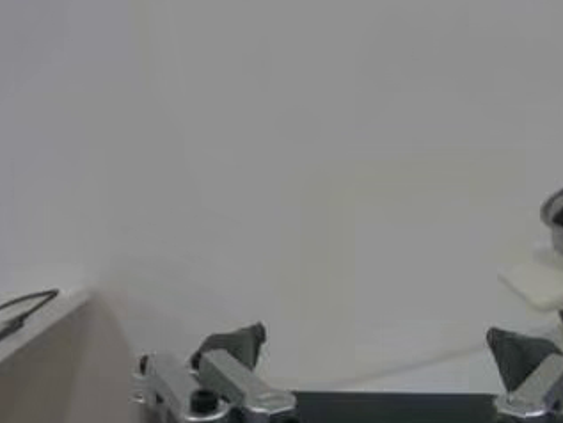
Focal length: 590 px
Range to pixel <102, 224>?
75.6 cm
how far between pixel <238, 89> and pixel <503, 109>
31.7 cm
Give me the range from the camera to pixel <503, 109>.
66.6 cm
